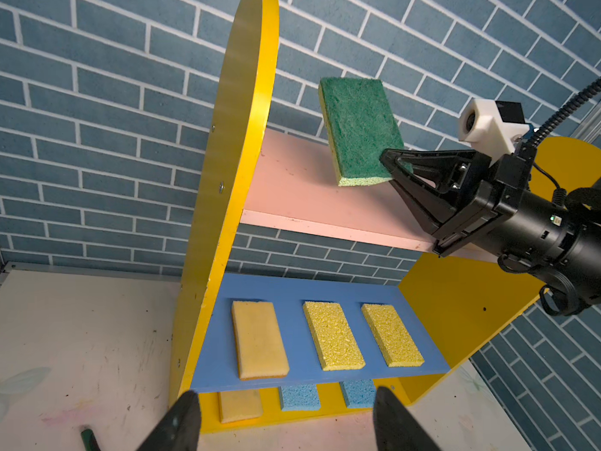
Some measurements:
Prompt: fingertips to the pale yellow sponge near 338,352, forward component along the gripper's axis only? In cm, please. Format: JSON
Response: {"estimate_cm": 28.3}

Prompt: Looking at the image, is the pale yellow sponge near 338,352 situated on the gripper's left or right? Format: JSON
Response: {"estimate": "right"}

